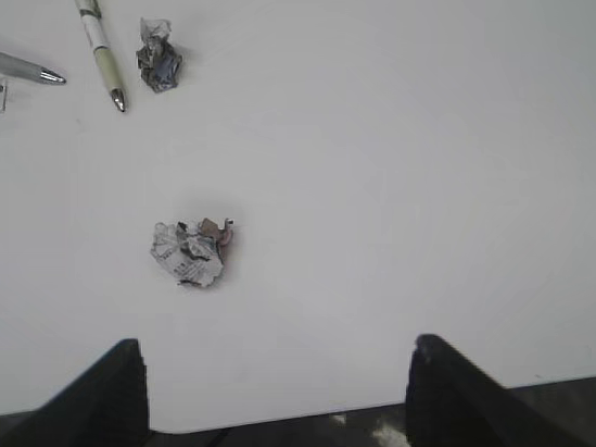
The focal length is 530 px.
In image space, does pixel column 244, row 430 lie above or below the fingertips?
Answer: Below.
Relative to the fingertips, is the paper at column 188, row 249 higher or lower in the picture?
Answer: Higher.
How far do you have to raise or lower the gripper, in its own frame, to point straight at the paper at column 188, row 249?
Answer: Down by 6.1 centimeters.
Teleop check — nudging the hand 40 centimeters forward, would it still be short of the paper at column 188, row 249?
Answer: No.
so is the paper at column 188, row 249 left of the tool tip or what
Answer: Yes.
